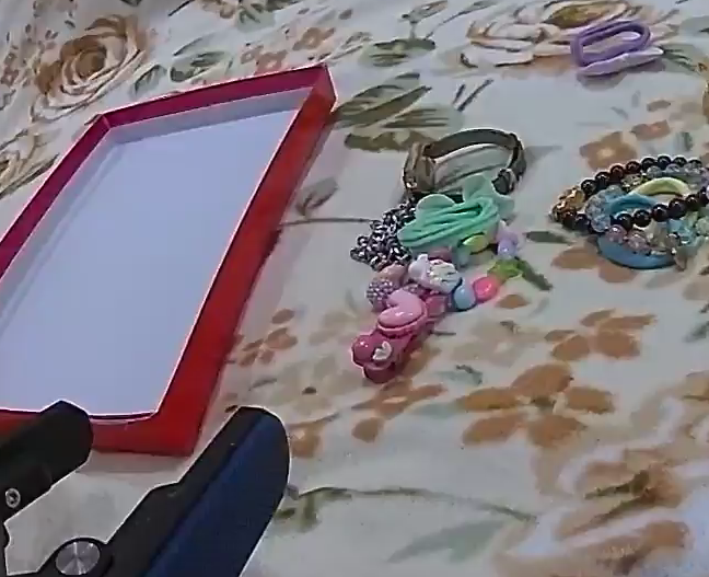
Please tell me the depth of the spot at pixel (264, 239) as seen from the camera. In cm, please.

Somewhere near 35.8 cm.

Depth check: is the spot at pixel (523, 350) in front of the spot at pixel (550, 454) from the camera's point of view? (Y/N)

N

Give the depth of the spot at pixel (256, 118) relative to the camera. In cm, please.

About 48.5 cm.

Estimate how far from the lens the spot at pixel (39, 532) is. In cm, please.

That's 23.7 cm.

